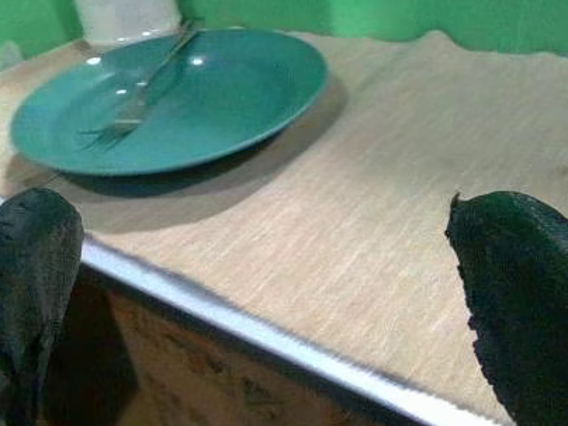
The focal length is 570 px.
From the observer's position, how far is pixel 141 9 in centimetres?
53.9

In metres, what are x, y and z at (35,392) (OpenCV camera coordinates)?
(-0.034, 0.025, 0.077)

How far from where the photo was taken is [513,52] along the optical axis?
438 mm

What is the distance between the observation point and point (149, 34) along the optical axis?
1.815 feet

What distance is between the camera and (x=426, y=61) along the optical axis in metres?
0.44

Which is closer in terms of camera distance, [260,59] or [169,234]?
[169,234]

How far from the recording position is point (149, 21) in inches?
21.62

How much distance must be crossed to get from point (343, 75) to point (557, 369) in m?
0.39

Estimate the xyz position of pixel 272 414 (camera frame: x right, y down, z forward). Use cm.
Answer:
(-1.3, 18.7, 54.9)

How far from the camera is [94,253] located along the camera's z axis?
28.8 centimetres

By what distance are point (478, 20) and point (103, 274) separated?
338 millimetres

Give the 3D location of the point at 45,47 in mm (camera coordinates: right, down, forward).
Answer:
(-257, -178, 581)

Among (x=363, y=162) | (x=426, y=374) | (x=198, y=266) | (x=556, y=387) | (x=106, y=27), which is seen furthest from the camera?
(x=106, y=27)

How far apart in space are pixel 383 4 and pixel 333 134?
0.17 m

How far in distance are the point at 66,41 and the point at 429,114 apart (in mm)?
419

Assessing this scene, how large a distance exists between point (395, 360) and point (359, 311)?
0.03 meters

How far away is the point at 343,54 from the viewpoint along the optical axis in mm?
479

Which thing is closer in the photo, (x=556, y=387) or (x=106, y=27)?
(x=556, y=387)

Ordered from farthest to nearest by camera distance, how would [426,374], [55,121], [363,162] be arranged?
[55,121]
[363,162]
[426,374]

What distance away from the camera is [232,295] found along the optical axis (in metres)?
0.26

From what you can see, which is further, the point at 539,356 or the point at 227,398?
the point at 227,398

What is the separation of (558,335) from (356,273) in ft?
0.60

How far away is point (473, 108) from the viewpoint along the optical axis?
0.37 m
